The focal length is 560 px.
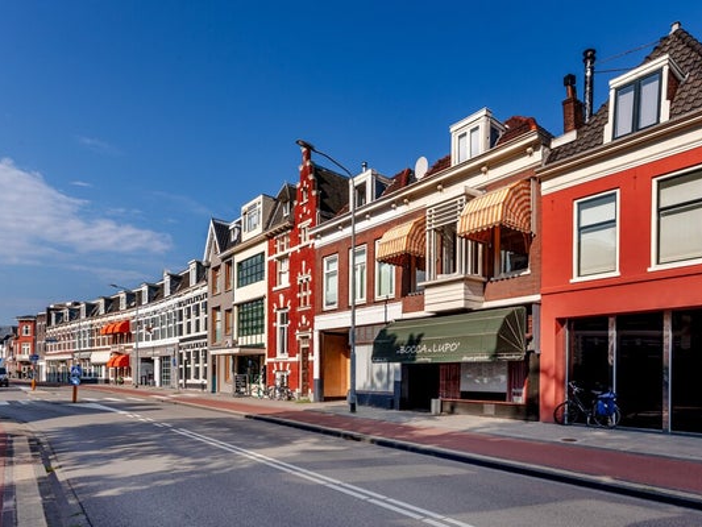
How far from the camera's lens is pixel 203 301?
44.5 meters

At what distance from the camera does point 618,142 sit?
15.1m

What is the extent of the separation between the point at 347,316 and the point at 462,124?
1042cm

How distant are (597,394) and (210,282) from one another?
33178 millimetres

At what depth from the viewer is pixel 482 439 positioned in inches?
551

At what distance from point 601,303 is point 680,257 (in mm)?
2423

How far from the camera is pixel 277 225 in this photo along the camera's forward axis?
33.2 metres

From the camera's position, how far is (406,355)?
21.0 metres

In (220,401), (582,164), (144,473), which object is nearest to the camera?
(144,473)

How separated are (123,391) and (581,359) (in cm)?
3655

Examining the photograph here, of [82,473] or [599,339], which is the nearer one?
[82,473]

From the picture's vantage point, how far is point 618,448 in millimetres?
12006

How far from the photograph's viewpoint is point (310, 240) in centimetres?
3018

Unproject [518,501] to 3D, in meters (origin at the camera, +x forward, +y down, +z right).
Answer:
(8.05, 3.47, 2.44)

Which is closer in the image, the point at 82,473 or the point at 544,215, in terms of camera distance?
the point at 82,473

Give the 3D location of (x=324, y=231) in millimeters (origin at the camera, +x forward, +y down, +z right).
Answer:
(28730, -1664, -1351)

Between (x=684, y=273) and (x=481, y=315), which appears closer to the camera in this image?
(x=684, y=273)

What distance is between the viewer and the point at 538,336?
669 inches

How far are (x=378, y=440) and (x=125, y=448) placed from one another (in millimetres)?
6132

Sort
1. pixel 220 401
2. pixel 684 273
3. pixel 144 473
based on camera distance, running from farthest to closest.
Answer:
1. pixel 220 401
2. pixel 684 273
3. pixel 144 473

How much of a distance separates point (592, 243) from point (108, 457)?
13.7m

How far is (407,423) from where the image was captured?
17.8 meters

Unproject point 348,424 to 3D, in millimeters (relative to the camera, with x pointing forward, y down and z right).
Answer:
(17746, 5140, -81)
